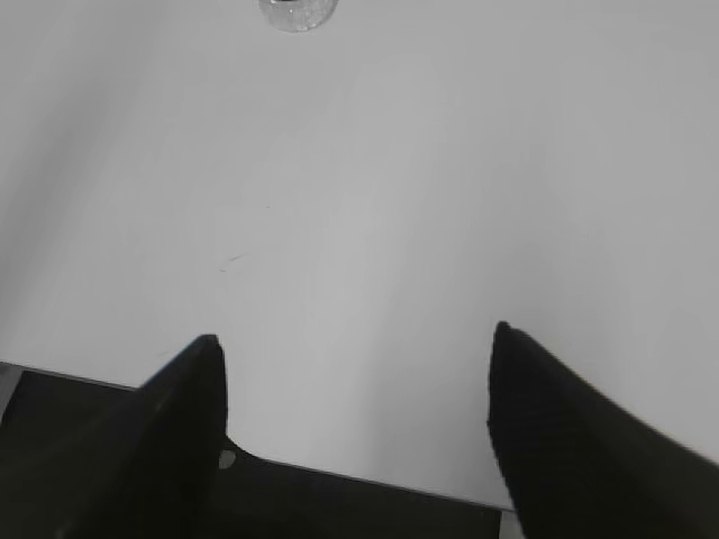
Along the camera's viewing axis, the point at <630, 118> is 41.3 cm out.
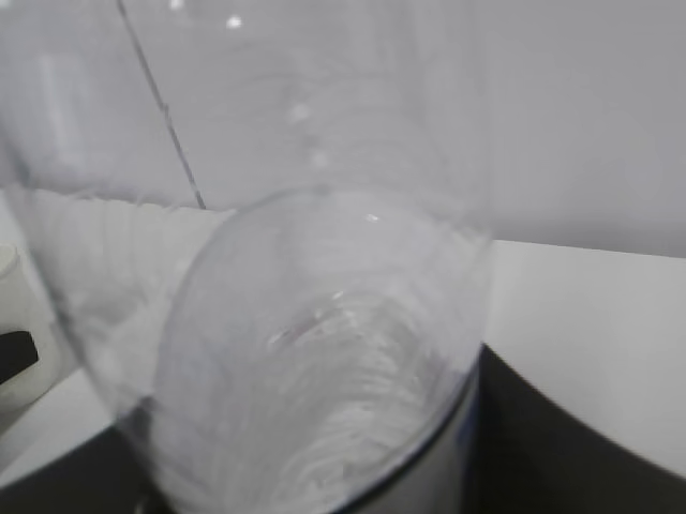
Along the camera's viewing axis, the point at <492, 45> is 31.7 cm out.
